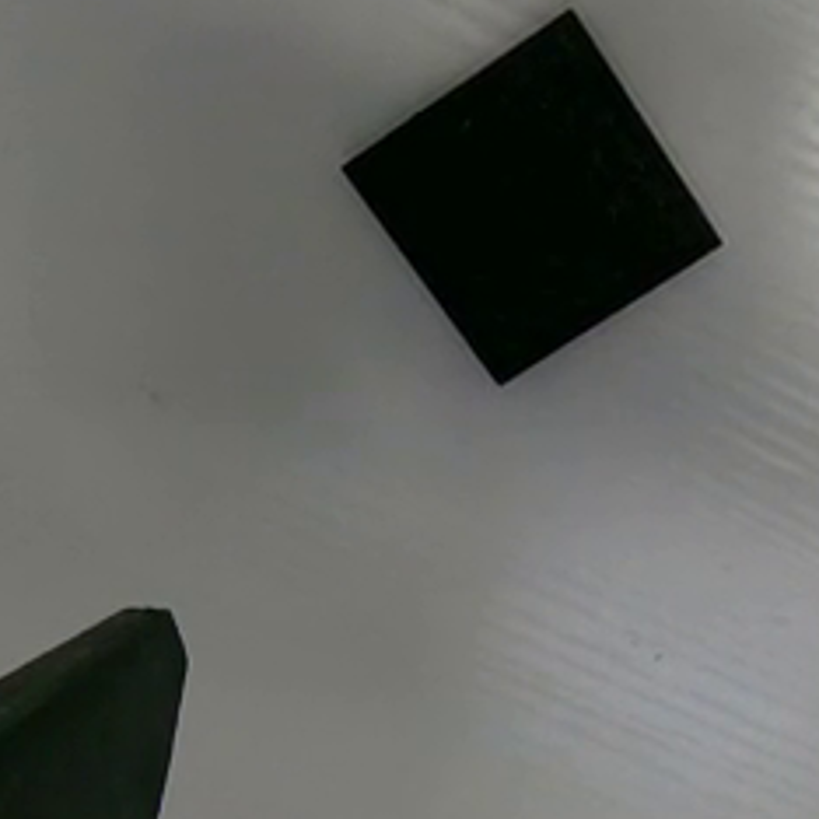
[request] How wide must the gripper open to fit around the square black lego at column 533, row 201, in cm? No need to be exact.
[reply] 5 centimetres.
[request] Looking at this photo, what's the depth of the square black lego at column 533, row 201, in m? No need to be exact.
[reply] 0.24 metres.
